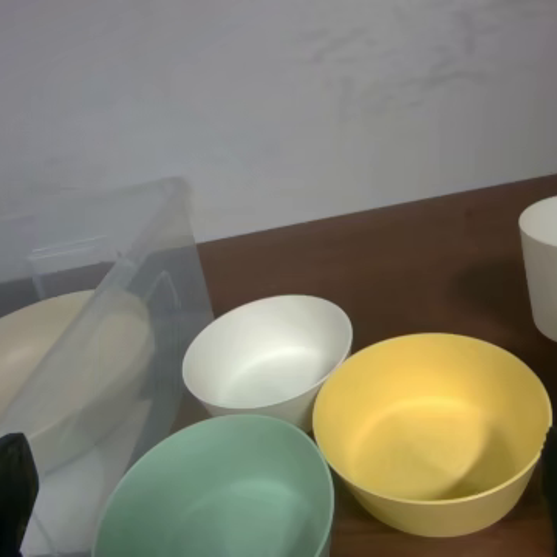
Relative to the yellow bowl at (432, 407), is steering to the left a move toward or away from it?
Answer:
away from
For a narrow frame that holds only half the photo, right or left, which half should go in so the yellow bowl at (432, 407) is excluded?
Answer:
left
